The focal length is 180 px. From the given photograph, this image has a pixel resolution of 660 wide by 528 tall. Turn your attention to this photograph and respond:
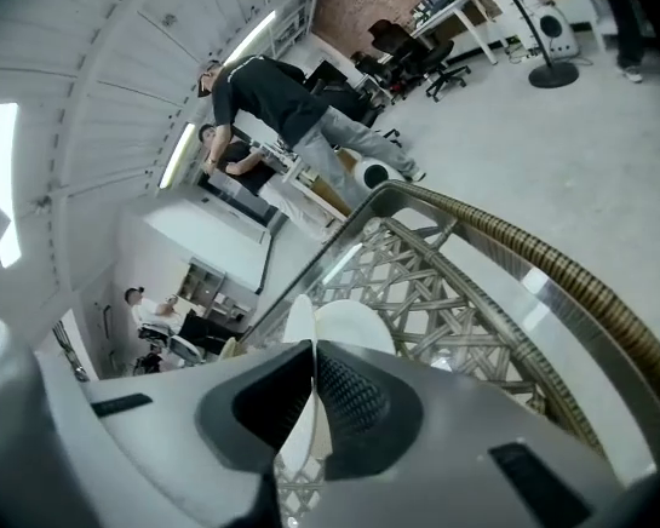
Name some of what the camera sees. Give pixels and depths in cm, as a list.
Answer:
- thin white plate (350,327): 16.5 cm

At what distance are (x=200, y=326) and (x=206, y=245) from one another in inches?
61.66

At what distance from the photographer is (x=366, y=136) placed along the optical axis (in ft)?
3.367

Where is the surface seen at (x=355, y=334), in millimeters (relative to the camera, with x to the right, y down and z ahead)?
(23, 64, 160)

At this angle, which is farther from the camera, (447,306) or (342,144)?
(342,144)

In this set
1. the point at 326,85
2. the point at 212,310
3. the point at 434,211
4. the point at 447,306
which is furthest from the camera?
the point at 212,310

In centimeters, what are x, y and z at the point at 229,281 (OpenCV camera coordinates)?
(-169.7, 31.3, 283.3)

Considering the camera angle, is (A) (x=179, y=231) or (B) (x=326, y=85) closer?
(B) (x=326, y=85)

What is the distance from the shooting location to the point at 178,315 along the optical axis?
1.823m

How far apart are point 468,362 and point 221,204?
5.576 m

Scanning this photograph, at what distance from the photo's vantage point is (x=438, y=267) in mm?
157

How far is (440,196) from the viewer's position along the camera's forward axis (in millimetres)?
172

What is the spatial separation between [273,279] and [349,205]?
222.8 cm

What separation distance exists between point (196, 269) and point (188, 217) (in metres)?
1.271

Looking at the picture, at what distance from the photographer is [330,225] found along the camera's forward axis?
2.010 m

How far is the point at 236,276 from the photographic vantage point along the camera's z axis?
288.8 cm

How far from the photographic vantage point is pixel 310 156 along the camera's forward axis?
1038mm

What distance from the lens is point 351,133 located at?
1009 mm
